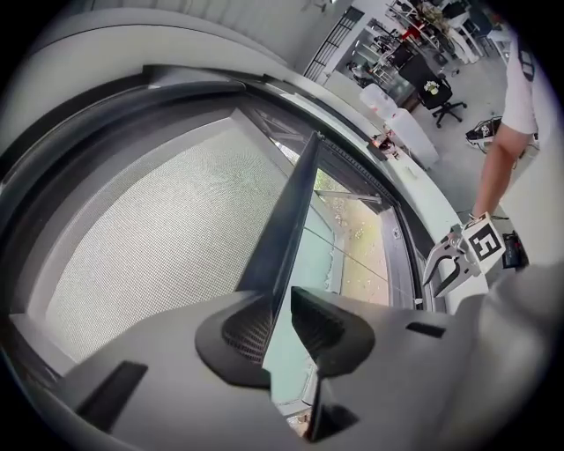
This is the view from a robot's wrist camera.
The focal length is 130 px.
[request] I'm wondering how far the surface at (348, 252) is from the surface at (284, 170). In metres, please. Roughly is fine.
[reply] 0.49 m
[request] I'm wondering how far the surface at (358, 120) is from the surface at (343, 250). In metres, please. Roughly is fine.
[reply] 2.93 m
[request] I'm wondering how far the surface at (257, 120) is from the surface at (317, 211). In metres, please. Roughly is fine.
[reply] 0.48 m
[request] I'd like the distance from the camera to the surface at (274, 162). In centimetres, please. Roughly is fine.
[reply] 52 cm
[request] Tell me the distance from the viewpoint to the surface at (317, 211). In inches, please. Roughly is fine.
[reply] 25 in
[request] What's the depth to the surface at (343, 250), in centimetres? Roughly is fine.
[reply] 62 cm
